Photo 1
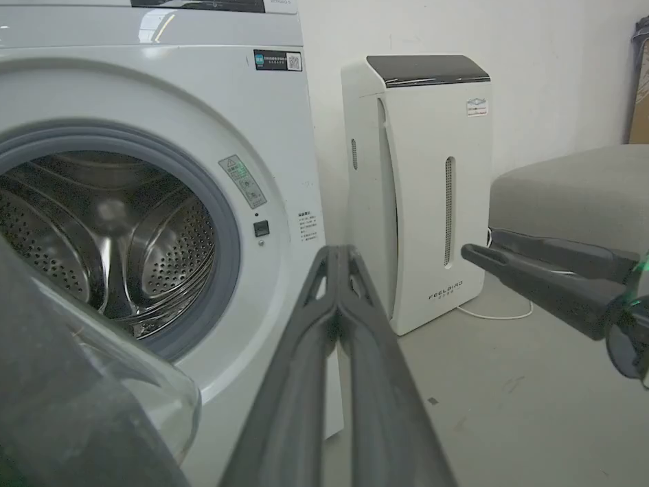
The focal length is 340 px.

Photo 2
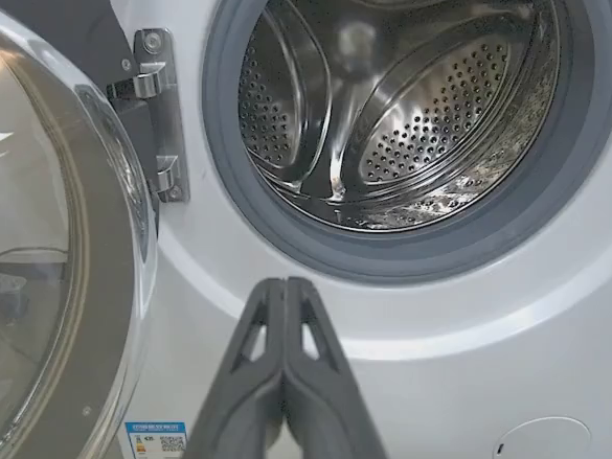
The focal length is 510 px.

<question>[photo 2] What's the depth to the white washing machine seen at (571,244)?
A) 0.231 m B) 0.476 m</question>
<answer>B) 0.476 m</answer>
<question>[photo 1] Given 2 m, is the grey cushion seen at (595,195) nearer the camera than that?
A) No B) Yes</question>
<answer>B) Yes</answer>
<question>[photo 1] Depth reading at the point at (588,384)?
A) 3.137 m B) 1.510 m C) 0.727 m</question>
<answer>C) 0.727 m</answer>
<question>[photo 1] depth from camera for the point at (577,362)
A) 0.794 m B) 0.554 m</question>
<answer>A) 0.794 m</answer>
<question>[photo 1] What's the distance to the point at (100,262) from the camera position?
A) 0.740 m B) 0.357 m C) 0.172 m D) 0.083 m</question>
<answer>A) 0.740 m</answer>
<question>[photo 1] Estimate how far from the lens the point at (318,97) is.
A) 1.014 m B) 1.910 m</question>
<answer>A) 1.014 m</answer>
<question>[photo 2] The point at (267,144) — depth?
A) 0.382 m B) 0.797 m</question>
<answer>B) 0.797 m</answer>
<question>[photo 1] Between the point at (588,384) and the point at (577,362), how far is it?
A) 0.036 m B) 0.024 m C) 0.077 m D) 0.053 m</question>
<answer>C) 0.077 m</answer>
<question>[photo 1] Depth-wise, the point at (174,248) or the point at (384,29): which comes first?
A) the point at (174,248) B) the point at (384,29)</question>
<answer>A) the point at (174,248)</answer>
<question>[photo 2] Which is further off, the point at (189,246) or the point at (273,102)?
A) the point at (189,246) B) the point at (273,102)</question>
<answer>B) the point at (273,102)</answer>
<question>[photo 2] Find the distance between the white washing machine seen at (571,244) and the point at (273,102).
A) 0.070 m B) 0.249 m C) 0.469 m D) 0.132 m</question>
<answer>C) 0.469 m</answer>
